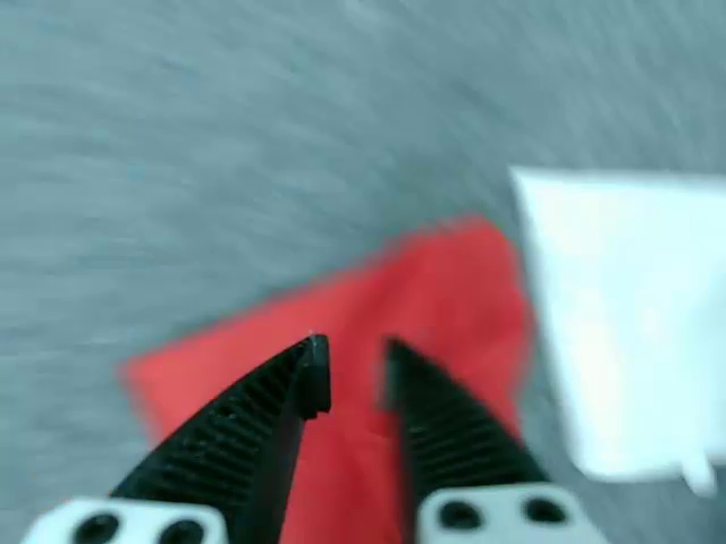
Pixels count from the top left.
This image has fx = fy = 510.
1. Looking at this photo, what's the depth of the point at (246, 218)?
roughly 0.239 m
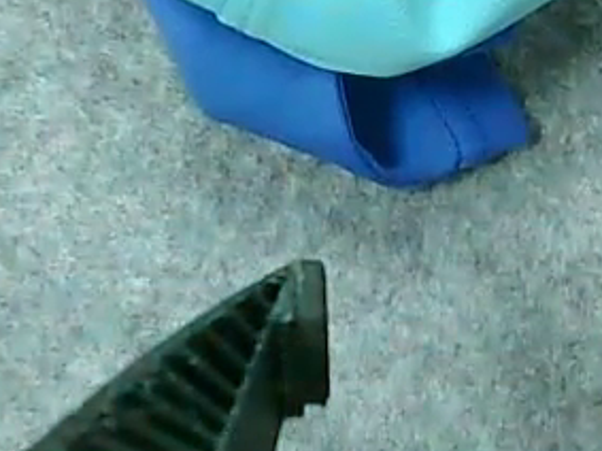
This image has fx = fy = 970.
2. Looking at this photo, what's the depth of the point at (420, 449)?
roughly 0.194 m
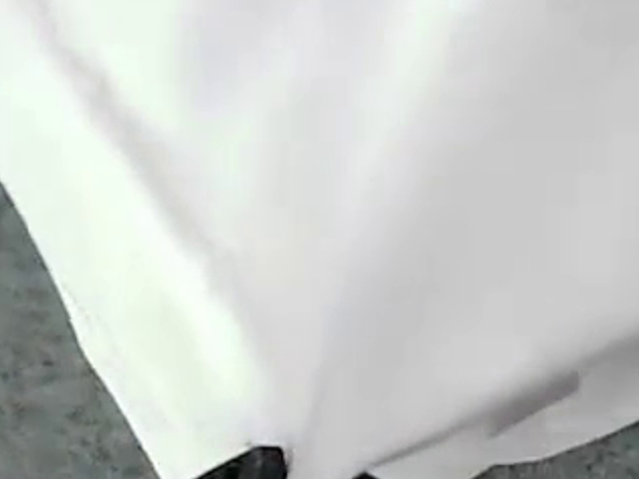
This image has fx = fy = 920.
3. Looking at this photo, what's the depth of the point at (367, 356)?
roughly 0.141 m
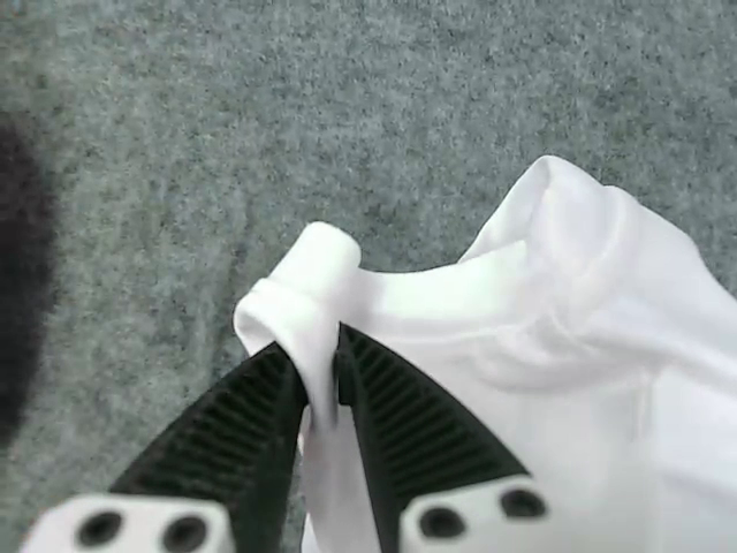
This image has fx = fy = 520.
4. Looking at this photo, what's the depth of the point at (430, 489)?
roughly 0.083 m
